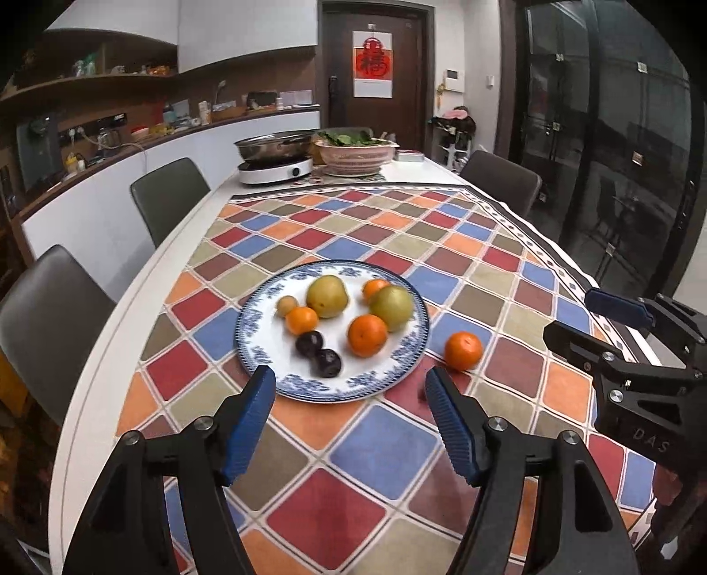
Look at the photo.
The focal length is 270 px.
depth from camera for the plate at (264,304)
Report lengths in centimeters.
32.7 centimeters
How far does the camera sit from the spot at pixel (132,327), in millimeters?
307 millimeters
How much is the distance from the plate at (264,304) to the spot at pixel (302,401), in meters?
0.140 meters
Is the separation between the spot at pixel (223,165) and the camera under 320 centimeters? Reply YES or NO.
YES
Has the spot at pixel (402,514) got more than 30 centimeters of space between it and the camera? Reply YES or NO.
NO
